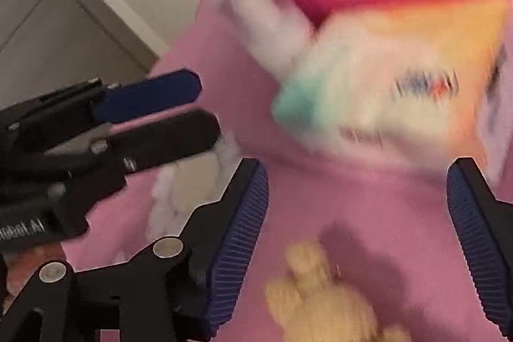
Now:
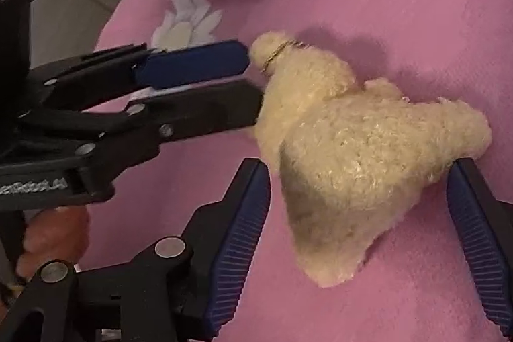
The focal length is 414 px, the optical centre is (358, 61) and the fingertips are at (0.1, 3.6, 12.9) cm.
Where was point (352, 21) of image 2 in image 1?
[381, 239]
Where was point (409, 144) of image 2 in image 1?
out of view
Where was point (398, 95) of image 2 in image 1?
out of view
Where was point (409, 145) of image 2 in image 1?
out of view
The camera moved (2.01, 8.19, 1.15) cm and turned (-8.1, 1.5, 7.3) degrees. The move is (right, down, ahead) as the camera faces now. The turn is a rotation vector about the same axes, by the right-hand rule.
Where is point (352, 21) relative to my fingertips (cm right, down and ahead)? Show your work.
Same point in image 1: (381, 239)
Lens distortion: too large to triangulate
Depth ≈ 20.0 cm
Right of the camera = (x − centre x) × depth ÷ focal length = (352 − 358) × 20.0 ÷ 414 = -0.3 cm
Down from the camera = (y − centre y) × depth ÷ focal length = (21 − 61) × 20.0 ÷ 414 = -1.9 cm
From the fingertips = (right, down, depth) − fingertips = (-0.3, -1.9, 20.0) − (0.1, 3.6, 12.9) = (-0.4, -5.5, 7.1) cm
If I closed now, would that point be between the fingertips? no
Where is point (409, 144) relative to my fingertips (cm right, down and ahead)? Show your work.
Same point in image 1: out of view, so can't triangulate
Depth ≈ 11.4 cm
Right of the camera = (x − centre x) × depth ÷ focal length = (409 − 358) × 11.4 ÷ 414 = 1.4 cm
Down from the camera = (y − centre y) × depth ÷ focal length = (144 − 61) × 11.4 ÷ 414 = 2.3 cm
From the fingertips = (right, down, depth) − fingertips = (1.4, 2.3, 11.4) − (0.1, 3.6, 12.9) = (1.3, -1.3, -1.5) cm
If I closed now, would that point be between the fingertips? maybe
